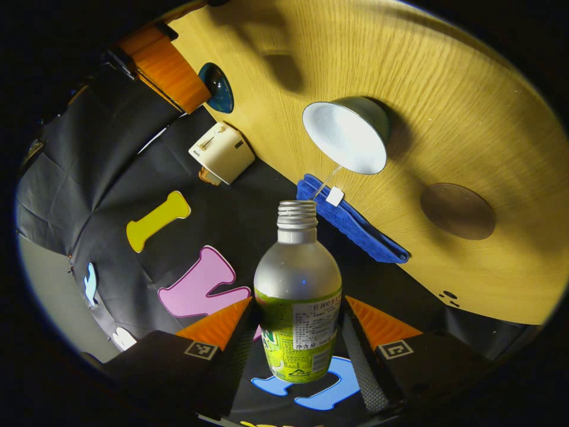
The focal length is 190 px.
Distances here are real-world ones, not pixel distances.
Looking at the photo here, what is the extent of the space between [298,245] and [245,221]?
0.443m

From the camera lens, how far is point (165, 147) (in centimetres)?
53.9

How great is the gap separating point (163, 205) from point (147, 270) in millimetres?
274

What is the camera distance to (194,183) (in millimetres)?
633

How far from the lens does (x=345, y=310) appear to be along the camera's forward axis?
11.1 centimetres

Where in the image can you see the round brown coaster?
(458, 203)

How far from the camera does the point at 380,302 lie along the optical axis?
0.409 m

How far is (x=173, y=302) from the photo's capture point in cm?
45.8

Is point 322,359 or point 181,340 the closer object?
point 181,340

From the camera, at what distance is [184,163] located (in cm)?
59.6

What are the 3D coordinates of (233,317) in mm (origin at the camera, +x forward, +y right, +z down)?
(98, -33, 73)

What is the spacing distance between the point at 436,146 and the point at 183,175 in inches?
27.87

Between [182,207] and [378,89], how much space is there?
2.136 ft

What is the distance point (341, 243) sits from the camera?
488mm

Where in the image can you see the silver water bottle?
(297,296)

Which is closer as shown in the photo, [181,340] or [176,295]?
[181,340]

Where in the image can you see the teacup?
(347, 134)

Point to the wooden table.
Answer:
(482, 88)

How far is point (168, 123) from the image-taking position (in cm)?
51.4

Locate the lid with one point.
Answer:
(217, 88)

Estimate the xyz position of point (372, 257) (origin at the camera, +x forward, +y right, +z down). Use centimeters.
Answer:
(45.8, 23.6, 13.5)

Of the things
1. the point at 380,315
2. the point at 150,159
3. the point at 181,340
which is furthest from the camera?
the point at 150,159
